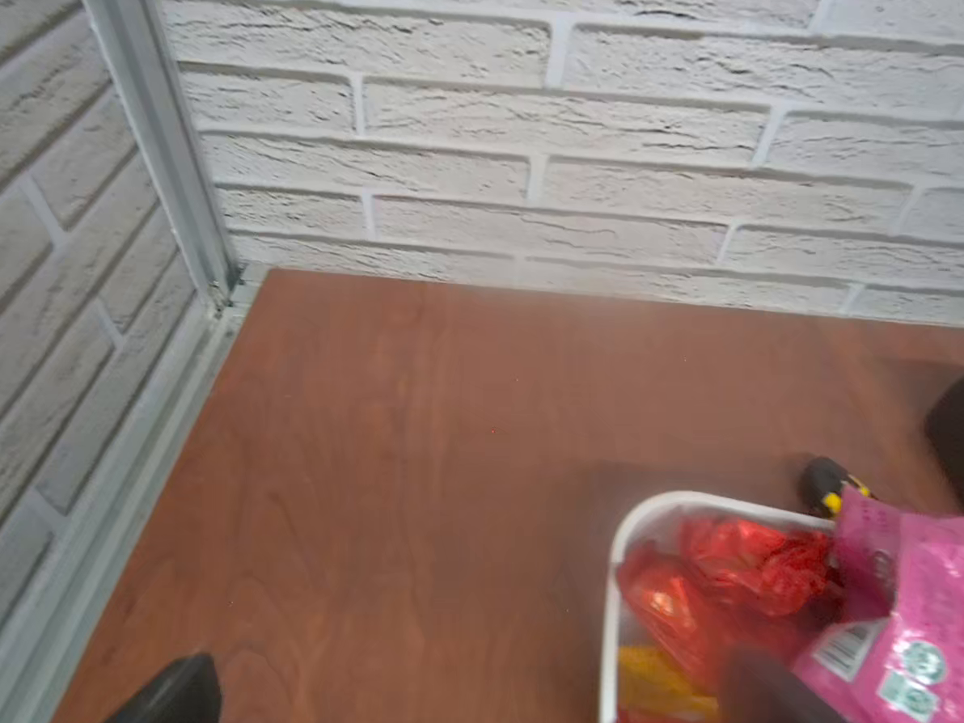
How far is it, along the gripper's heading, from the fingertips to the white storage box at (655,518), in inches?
6.8
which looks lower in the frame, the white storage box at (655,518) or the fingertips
the fingertips
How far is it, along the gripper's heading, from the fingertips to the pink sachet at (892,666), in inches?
3.1
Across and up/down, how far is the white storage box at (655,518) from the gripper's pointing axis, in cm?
right 10.2, then down 12.4
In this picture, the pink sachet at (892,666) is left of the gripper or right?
right
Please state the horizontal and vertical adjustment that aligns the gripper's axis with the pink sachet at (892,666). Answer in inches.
right 6.6, then down 4.4
